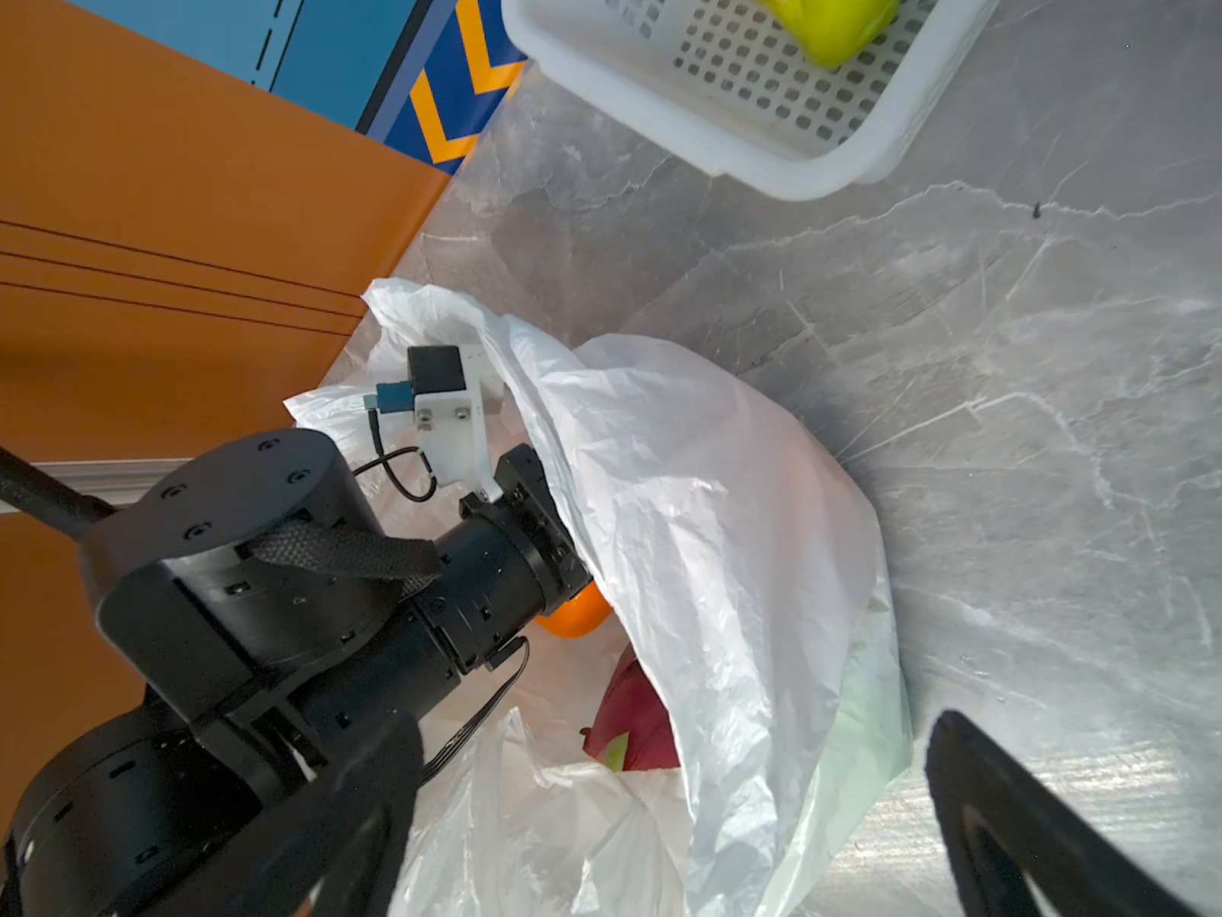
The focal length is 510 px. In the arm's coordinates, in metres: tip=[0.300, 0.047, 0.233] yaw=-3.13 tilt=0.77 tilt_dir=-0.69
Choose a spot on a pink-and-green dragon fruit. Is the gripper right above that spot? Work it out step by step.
Pink-and-green dragon fruit: at (638, 723)
Where the gripper would land: (914, 543)
Error right in the image ≈ -0.126 m
Error up in the image ≈ -0.096 m
Image right, in the arm's axes = (cos(yaw), sin(yaw)) = (cos(-3.13), sin(-3.13)) = (-1.000, -0.012)
Image up, in the arm's axes = (-sin(yaw), cos(yaw)) = (0.012, -1.000)
Move = error right × image right + error up × image up = -0.126 × (-1.000, -0.012) + (-0.096) × (0.012, -1.000) = (0.125, 0.098) m
Goal = tip + move = (0.300, 0.047) + (0.125, 0.098) = (0.425, 0.145) m
Distance to move = √(0.125² + 0.098²) = 0.159 m
Lined up (within 0.02 m)? 0.159 ≥ 0.02, so no
